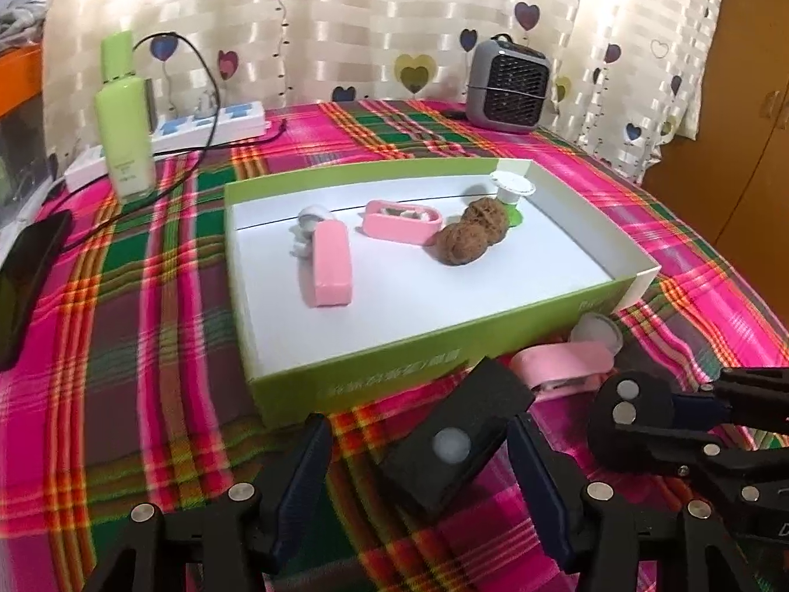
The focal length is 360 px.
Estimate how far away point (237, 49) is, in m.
0.338
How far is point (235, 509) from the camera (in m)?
0.067
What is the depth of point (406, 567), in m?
0.103
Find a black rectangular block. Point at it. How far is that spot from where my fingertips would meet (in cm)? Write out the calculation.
Where the fingertips would meet: pixel (418, 422), depth ≈ 13.1 cm
Black rectangular block: pixel (455, 446), depth ≈ 11.6 cm
Ahead = object depth − fingertip depth = 11.6 − 13.1 = -1.5 cm
Right of the fingertips ≈ 1.2 cm
Down from the fingertips ≈ 0.5 cm
Distance = √(ahead² + right² + down²) = √((-1.5)² + 1.2² + 0.5²) = 2.0 cm
